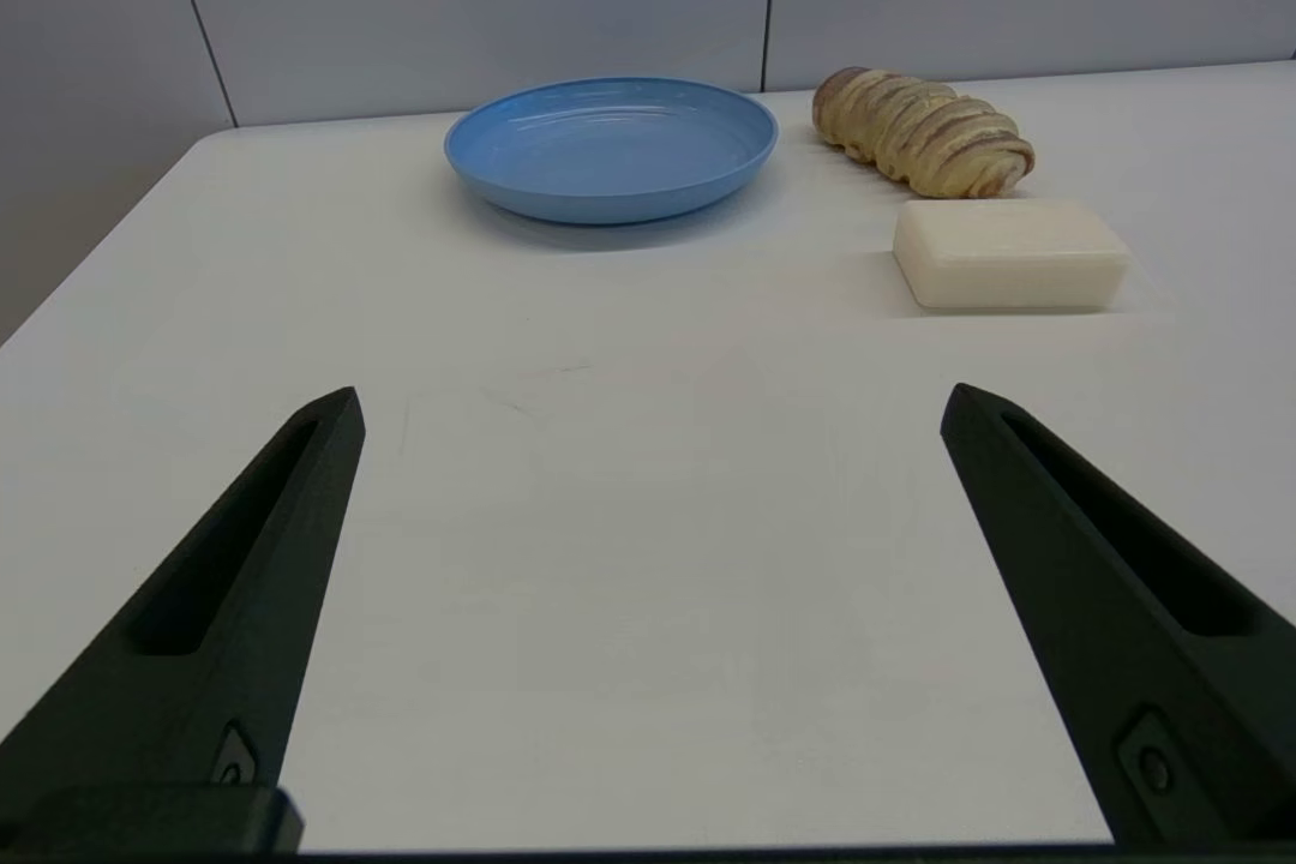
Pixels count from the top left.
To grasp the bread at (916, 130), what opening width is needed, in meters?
0.060 meters wide.

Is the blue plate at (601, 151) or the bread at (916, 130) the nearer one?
That would be the bread.

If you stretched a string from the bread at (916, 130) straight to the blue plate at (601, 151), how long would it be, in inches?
Estimated: 7.6 inches.

